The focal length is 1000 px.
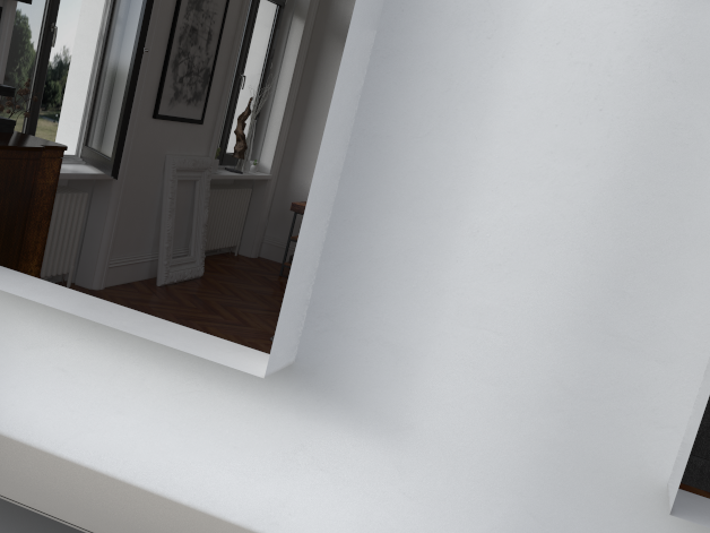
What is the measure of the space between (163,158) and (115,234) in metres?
0.80

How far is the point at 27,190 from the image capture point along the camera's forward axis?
5.09m

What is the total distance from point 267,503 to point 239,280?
581cm

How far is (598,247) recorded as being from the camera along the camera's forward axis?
3180mm

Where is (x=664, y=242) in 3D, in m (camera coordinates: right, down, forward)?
(0.95, -0.07, 3.13)

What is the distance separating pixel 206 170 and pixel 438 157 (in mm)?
5681

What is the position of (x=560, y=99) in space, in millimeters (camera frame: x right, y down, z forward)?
(637, -520, 3174)

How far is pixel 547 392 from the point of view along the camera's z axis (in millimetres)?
3259

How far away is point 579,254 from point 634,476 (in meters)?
0.73

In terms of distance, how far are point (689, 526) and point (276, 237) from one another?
312 inches

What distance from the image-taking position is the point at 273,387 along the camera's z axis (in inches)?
138

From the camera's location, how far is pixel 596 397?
3.22m

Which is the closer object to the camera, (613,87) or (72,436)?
(613,87)

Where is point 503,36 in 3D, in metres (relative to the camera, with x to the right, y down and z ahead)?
(0.47, -0.72, 3.21)

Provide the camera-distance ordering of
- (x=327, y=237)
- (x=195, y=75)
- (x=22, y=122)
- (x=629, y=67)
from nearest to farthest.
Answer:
(x=629, y=67) < (x=327, y=237) < (x=22, y=122) < (x=195, y=75)

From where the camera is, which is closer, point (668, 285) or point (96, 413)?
point (668, 285)

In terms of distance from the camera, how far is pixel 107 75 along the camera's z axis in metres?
7.06

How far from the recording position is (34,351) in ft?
12.4

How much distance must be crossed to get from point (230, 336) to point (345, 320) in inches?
151

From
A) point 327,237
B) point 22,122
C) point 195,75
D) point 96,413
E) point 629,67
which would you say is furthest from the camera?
point 195,75

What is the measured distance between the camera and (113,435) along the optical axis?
3.71 metres

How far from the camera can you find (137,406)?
3668 mm

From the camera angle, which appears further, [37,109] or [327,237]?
[37,109]
